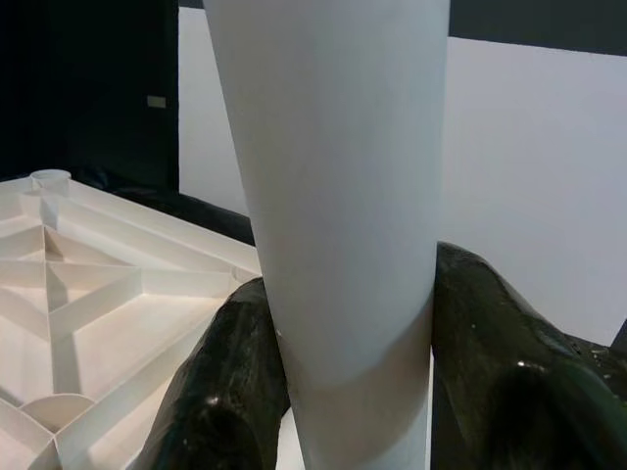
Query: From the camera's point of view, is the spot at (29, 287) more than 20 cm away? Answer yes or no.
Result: yes
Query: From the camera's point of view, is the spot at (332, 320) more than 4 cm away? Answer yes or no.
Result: yes
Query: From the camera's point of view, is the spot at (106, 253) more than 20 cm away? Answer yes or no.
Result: yes
